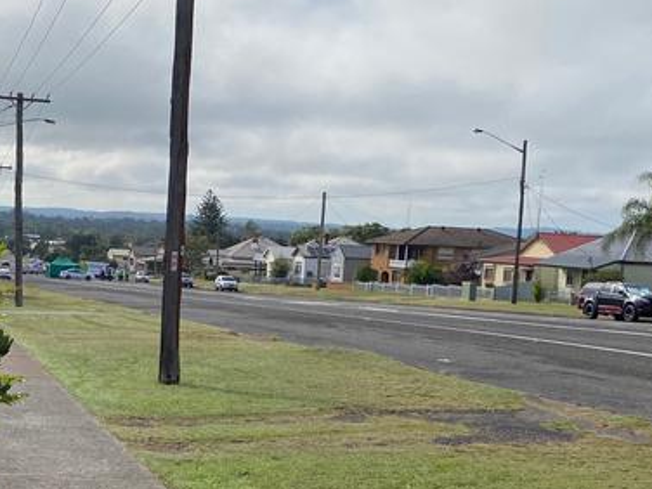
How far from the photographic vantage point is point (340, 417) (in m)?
11.1

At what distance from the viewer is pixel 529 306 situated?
185ft

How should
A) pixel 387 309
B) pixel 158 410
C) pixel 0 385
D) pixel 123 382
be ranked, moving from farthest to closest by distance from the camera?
pixel 387 309 → pixel 123 382 → pixel 158 410 → pixel 0 385

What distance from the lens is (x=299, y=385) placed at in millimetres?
13939

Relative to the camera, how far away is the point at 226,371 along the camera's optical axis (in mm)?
15501

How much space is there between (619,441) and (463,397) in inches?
132

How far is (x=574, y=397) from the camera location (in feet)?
45.6

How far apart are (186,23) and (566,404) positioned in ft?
22.8

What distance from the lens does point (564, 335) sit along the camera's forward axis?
27.4 metres

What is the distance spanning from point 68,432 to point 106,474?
1.95 m

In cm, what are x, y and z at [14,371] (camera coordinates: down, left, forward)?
(180, 439, 1425)

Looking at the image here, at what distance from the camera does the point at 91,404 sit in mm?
11421

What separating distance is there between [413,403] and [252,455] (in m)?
4.29

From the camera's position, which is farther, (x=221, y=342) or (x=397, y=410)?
(x=221, y=342)

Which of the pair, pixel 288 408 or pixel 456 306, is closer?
pixel 288 408

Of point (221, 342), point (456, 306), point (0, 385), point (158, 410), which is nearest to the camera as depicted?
point (0, 385)

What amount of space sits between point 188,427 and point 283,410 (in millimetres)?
1596

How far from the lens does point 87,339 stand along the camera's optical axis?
2134 centimetres

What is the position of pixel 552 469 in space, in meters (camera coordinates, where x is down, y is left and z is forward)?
(1.78, -1.79, 8.33)

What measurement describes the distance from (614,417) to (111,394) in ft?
19.2

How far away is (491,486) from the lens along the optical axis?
753 cm

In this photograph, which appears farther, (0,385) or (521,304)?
(521,304)

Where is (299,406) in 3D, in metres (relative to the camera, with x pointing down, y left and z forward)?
(1.86, 0.31, 11.84)
